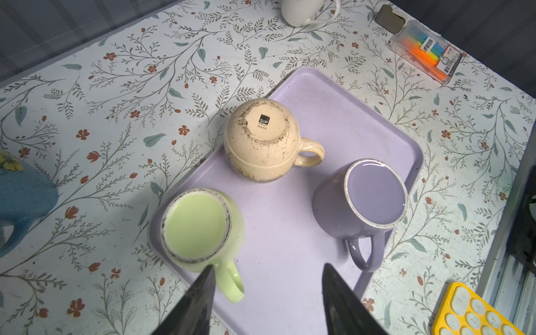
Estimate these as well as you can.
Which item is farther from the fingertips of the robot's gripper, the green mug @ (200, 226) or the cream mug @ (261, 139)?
The cream mug
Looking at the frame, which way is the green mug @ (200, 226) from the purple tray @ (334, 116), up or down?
Down
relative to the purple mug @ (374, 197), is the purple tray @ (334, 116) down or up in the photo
Up
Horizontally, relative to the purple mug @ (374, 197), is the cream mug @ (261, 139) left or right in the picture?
Left
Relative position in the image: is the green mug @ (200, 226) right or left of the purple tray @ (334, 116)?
Left
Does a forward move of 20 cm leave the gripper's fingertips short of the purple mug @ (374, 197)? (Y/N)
N
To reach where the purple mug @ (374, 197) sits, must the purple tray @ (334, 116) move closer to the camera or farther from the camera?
Closer
